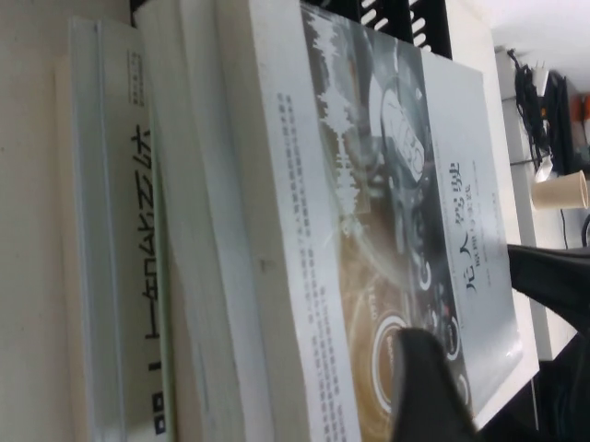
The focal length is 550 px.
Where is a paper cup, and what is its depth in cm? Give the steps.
Pixel: (559, 192)
Opposite edges: (557, 177), (561, 208)
Size in the image = √((561 - 557)² + (208 - 177)²) = 31 px
True size ≈ 5.9 cm
Depth = focal length · true size / size in the image = 550 · 5.9 / 31 = 104.7 cm
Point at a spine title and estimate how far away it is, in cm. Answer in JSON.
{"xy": [150, 293], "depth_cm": 24.3}
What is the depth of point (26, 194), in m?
0.247
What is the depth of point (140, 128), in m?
0.250
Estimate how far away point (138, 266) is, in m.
0.240
